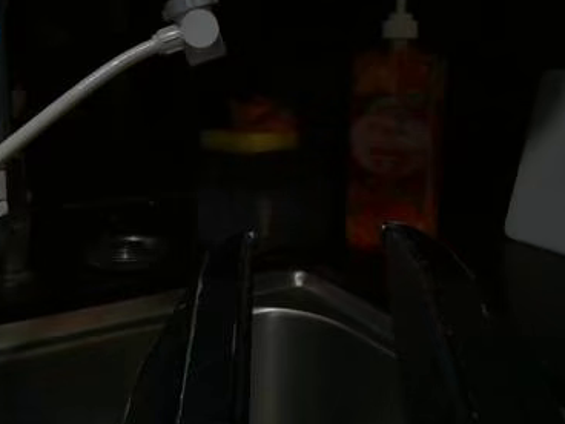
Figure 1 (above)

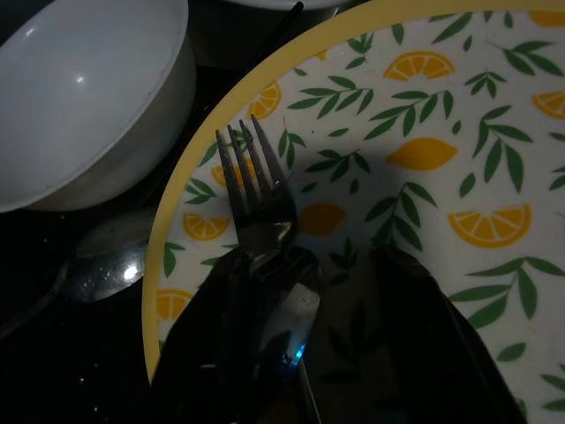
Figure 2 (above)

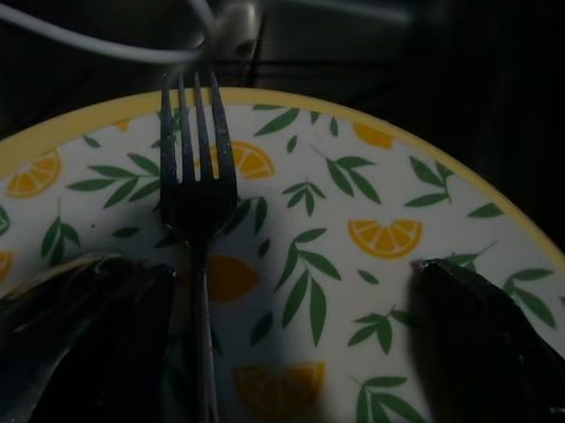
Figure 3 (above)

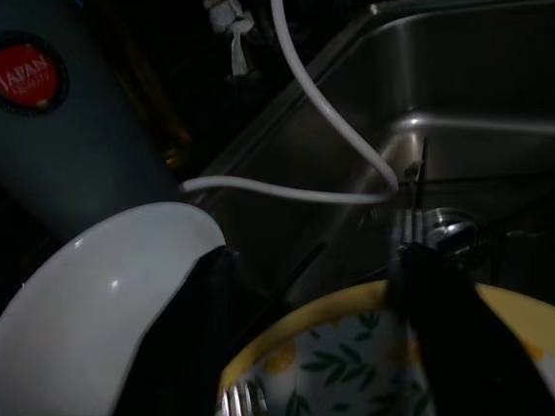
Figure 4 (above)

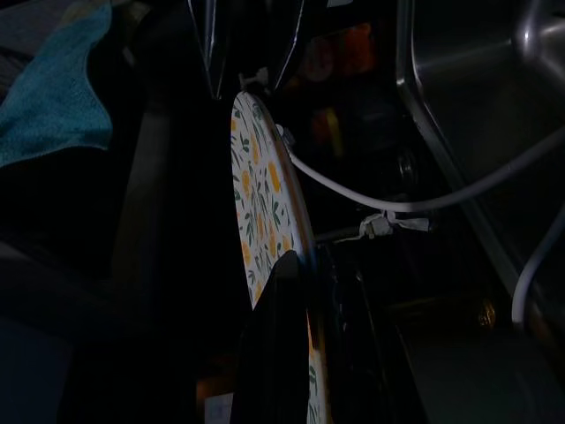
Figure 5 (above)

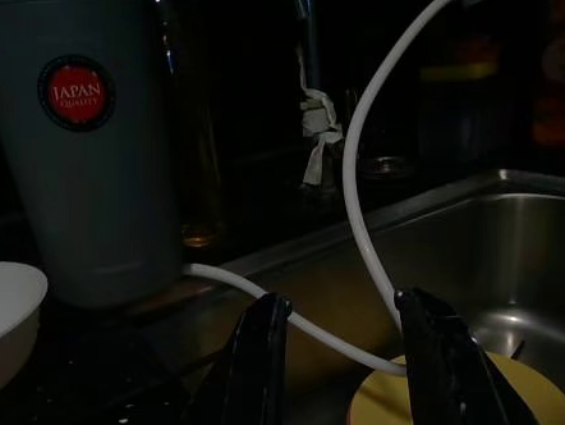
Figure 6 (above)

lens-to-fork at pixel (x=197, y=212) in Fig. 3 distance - 12.3 cm
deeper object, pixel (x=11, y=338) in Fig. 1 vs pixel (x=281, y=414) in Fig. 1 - Pixel (x=281, y=414) in Fig. 1
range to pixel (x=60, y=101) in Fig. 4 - 26.2 cm
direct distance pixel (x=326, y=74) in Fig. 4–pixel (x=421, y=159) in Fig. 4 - 21.3 cm
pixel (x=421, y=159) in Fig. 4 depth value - 58.6 cm
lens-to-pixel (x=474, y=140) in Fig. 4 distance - 58.3 cm
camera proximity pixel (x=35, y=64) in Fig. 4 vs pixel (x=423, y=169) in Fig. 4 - Pixel (x=35, y=64) in Fig. 4
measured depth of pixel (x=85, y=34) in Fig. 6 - 34.7 cm
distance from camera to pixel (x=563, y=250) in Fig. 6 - 62.5 cm
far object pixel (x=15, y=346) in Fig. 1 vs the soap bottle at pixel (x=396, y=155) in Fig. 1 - The soap bottle at pixel (x=396, y=155) in Fig. 1
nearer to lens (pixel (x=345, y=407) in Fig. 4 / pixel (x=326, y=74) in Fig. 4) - Pixel (x=345, y=407) in Fig. 4
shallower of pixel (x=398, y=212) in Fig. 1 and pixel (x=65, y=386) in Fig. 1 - Pixel (x=65, y=386) in Fig. 1
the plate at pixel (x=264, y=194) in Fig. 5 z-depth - 16.3 cm
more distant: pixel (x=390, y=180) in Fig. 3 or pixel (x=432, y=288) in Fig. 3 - Pixel (x=390, y=180) in Fig. 3
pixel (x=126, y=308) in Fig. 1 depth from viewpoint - 55.2 cm
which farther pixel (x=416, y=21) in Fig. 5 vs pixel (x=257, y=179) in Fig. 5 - Pixel (x=416, y=21) in Fig. 5
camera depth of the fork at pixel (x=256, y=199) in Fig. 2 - 12.5 cm
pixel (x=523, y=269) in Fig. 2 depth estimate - 9.3 cm
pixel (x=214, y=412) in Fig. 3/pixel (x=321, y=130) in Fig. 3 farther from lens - Pixel (x=321, y=130) in Fig. 3
